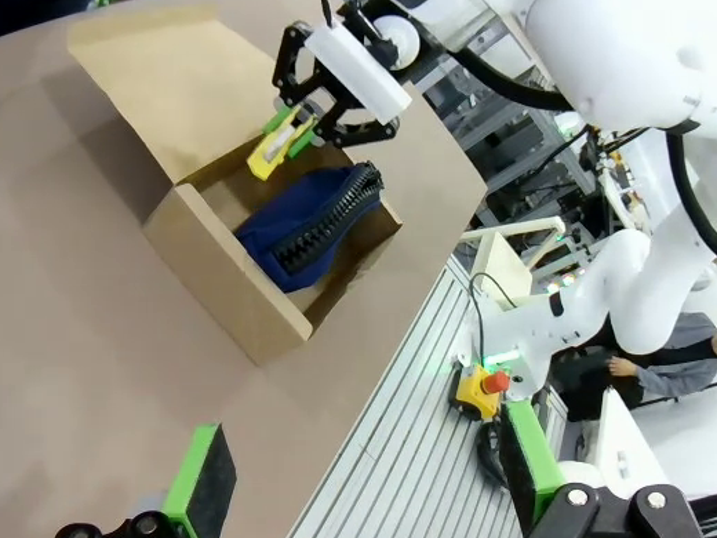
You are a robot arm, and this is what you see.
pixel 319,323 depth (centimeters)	46.4
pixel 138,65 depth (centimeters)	43.1
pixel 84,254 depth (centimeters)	40.9
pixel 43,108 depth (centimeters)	42.3
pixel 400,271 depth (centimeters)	71.6
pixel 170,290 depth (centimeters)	45.9
